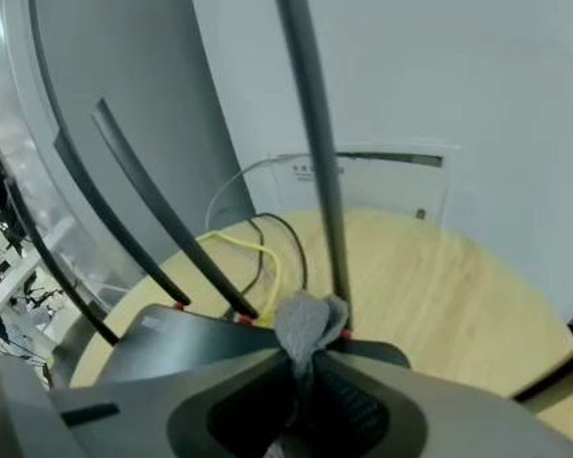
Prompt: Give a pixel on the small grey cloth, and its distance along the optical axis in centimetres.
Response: (307, 331), 9.6 centimeters

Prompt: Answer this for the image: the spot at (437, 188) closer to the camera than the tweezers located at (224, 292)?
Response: Tweezers not found

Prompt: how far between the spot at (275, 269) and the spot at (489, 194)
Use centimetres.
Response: 37.2

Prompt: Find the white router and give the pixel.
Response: White router not found

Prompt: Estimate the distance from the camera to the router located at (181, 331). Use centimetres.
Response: 15.7

